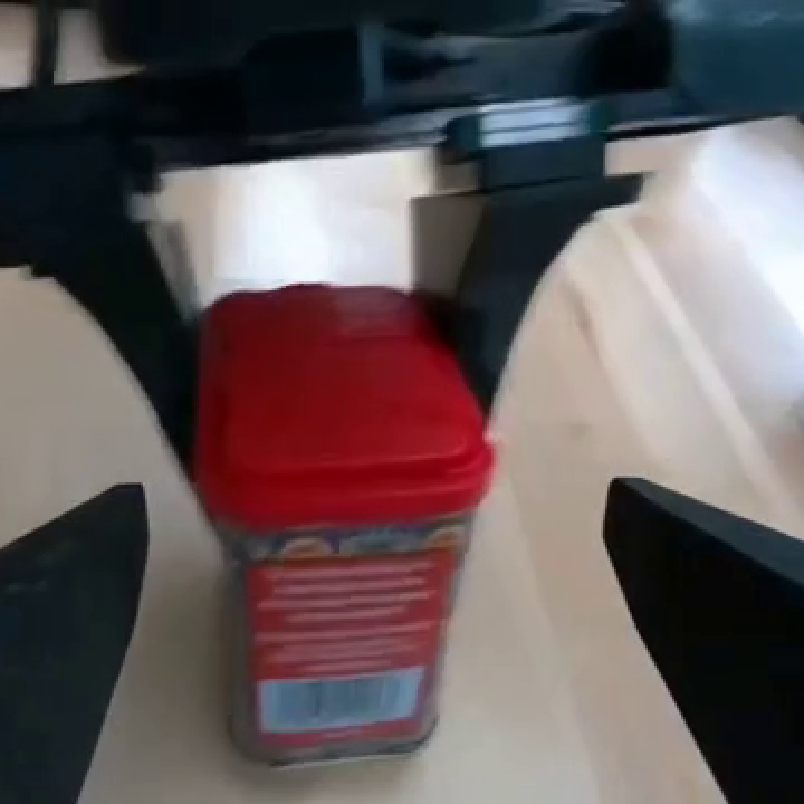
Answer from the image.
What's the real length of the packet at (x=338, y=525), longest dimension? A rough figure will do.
~102 mm
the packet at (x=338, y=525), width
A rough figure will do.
~41 mm
